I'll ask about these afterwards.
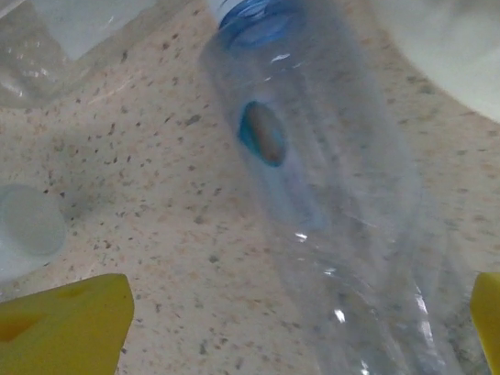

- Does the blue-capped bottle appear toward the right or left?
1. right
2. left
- 1
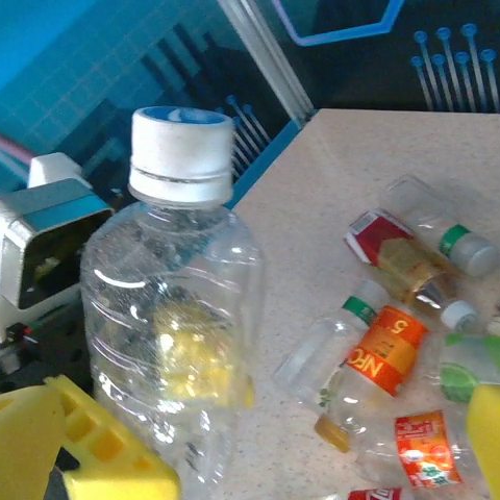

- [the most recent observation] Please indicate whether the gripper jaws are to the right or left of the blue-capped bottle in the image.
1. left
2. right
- 2
